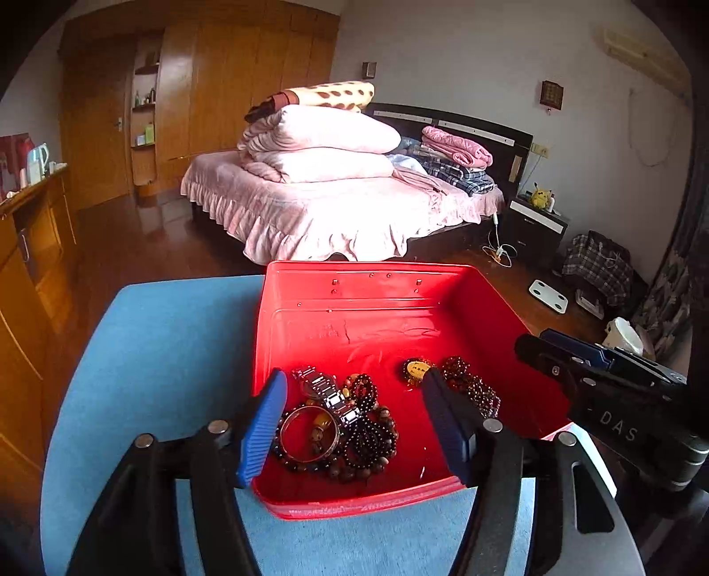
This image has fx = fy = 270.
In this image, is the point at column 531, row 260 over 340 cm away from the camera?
no

